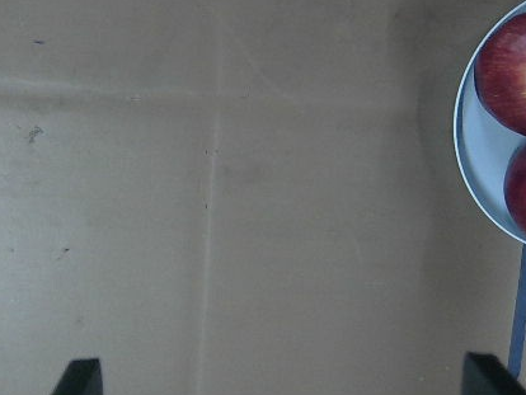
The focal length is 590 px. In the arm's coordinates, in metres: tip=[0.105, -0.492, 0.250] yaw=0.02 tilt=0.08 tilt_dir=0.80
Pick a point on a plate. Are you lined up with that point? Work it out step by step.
Plate: pixel (484, 144)
Going straight down, the gripper lands at: (234, 225)
Offset right in the image ≈ 0.174 m
Offset up in the image ≈ 0.053 m
Image right, in the arm's axes = (cos(yaw), sin(yaw)) = (cos(0.02), sin(0.02)) = (1.000, 0.020)
Image up, in the arm's axes = (-sin(yaw), cos(yaw)) = (-0.020, 1.000)
Move = offset right * image right + offset up * image up = 0.174 * (1.000, 0.020) + 0.053 * (-0.020, 1.000) = (0.173, 0.056) m
Target = tip + move = (0.105, -0.492) + (0.173, 0.056) = (0.278, -0.436) m
Length of the move = sqrt(0.173^2 + 0.056^2) = 0.182 m
Lined up (within 0.02 m)? 0.182 >= 0.02, so no
